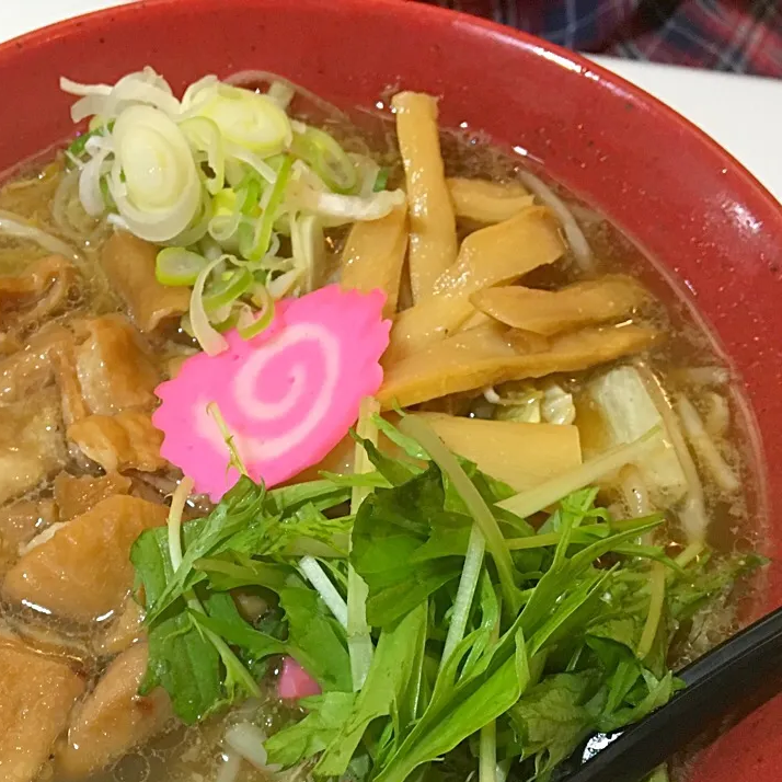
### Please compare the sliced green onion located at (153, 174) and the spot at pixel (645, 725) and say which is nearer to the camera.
spot at pixel (645, 725)

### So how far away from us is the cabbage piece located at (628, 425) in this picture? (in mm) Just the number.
267

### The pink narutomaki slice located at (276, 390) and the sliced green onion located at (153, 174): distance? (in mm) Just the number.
45

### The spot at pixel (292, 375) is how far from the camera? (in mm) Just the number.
259

